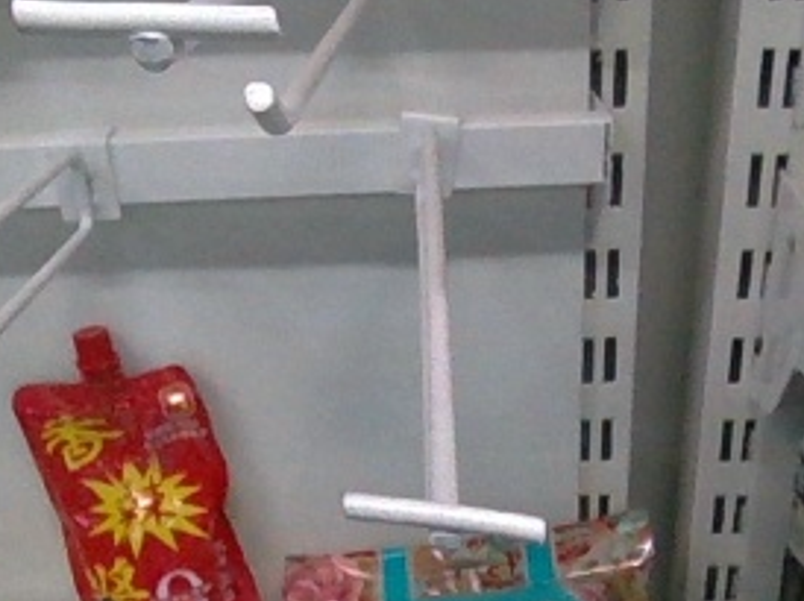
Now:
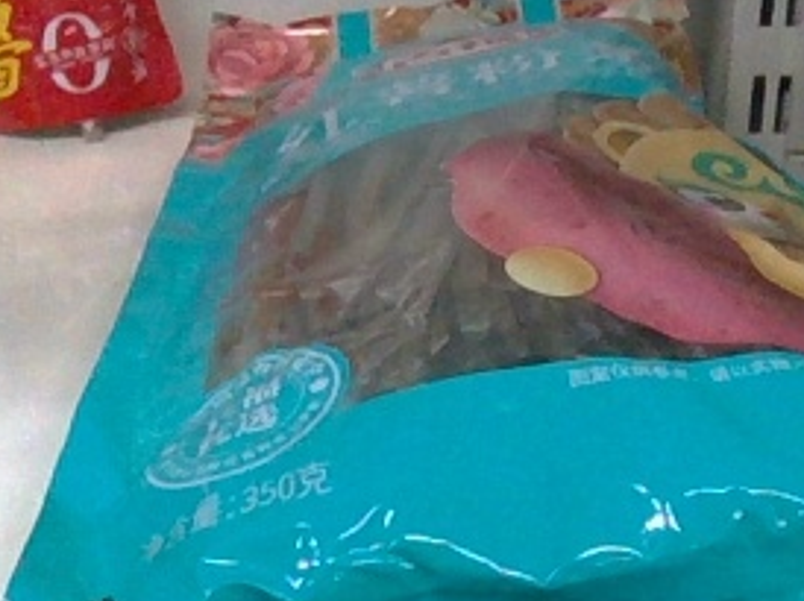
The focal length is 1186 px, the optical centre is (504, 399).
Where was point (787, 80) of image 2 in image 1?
[734, 565]
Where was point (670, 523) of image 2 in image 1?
out of view
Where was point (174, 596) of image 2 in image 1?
out of view
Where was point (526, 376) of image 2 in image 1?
out of view
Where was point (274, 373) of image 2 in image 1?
out of view
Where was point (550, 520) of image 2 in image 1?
out of view
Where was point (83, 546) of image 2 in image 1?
out of view
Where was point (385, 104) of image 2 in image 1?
out of view
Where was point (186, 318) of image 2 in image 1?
out of view
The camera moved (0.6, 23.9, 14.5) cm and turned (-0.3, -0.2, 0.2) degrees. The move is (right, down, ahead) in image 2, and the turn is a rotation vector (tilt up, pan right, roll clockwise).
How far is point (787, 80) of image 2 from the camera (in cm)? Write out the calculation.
Same point in image 1: (734, 565)
Lens distortion: small
With the camera's turn undone = (734, 565) rotated by (0.3, 0.2, -0.2) degrees = (739, 558)
Disparity in y = 558 - 80 = 478 px
Pixels from centre = 558 - 399 = 159 px
Depth = (focal length × move down - pixels from centre × move ahead) / disparity = (1186 × 23.9 - 159 × 14.5) / 478 = (28345.4 - 2305.5) / 478 = 26039.9 / 478 = 54.5 cm
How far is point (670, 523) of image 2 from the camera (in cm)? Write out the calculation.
Same point in image 1: out of view, so can't triangulate
Estimated depth ≈ 19.0 cm
